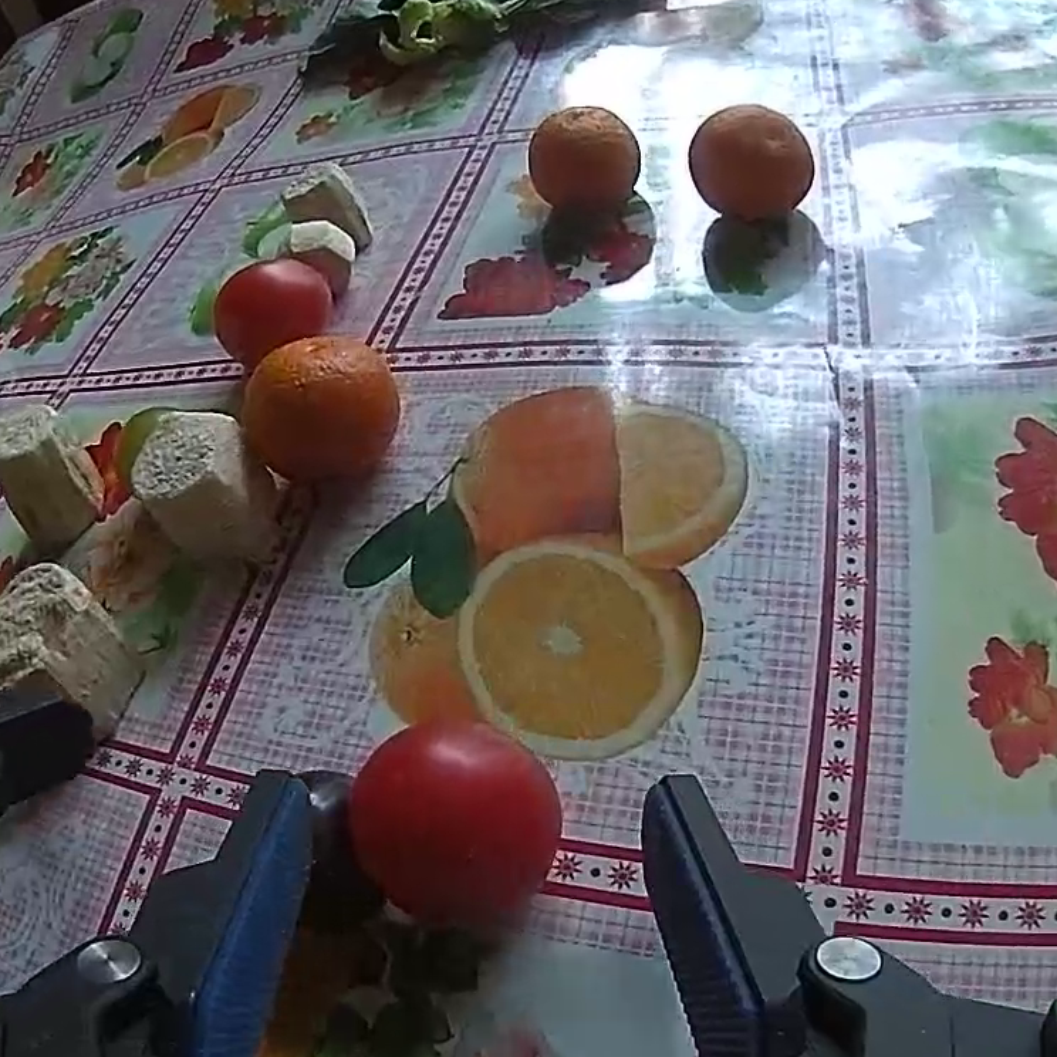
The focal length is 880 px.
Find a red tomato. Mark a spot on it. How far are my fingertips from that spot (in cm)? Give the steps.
Where the fingertips would meet: pixel (479, 808), depth ≈ 12.9 cm
Red tomato: pixel (458, 820), depth ≈ 12.2 cm
Ahead = object depth - fingertip depth = 12.2 - 12.9 = -0.7 cm
Right of the fingertips ≈ -0.3 cm
Down from the fingertips ≈ 0.0 cm
Total distance = √(ahead² + right² + down²) = √((-0.7)² + (-0.3)² + 0.0²) = 0.8 cm
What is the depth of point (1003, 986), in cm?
10.3
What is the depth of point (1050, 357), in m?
0.160
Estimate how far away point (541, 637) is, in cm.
16.7
